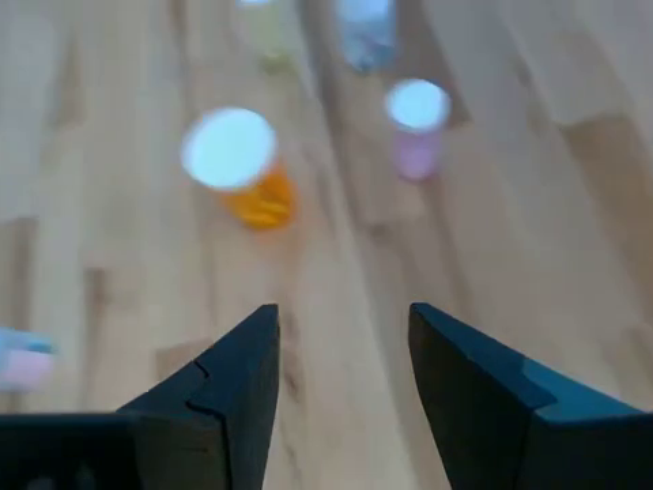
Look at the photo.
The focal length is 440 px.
1. Need to align with the orange bottle at pixel (233, 161): what's my horizontal and vertical correction?
A) left: 5 cm / up: 2 cm
B) right: 5 cm / up: 2 cm
A
2. Is the small pink bottle at pixel (416, 100) less than 30 cm away from the gripper tips or not?
A) No
B) Yes
B
3. If we only count the gripper's forward direction, how far is the orange bottle at pixel (233, 161) from the fingertips?
A) 7 cm
B) 12 cm
B
